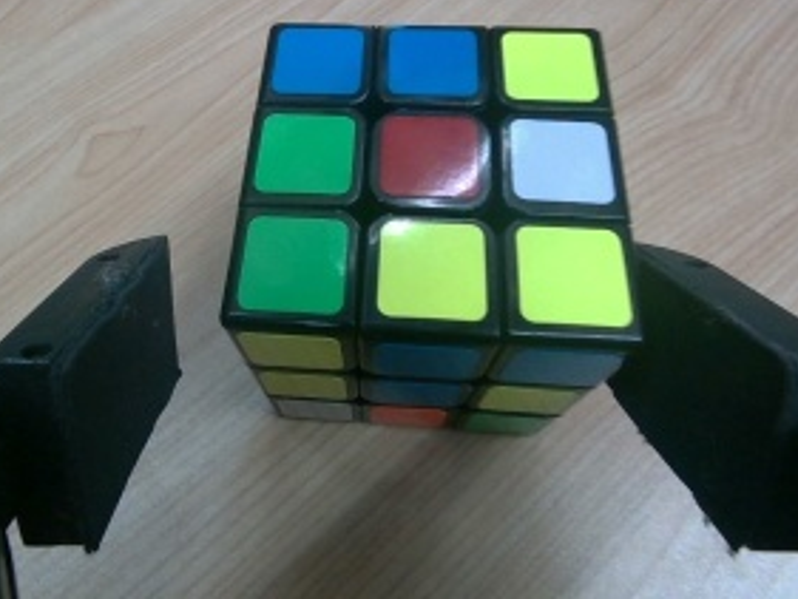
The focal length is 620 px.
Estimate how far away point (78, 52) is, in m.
0.184
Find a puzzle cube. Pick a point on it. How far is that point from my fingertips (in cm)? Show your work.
Where the fingertips would meet: at (387, 300), depth: about 11.4 cm
Puzzle cube: at (430, 308), depth: about 7.3 cm
Forward = object depth - fingertip depth = 7.3 - 11.4 = -4.1 cm
Right of the fingertips: about 0.2 cm
Down from the fingertips: about -0.2 cm
Total distance = sqrt(forward^2 + right^2 + down^2) = sqrt((-4.1)^2 + 0.2^2 + (-0.2)^2) = 4.1 cm
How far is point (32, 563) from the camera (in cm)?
12.2
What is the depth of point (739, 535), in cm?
7.3
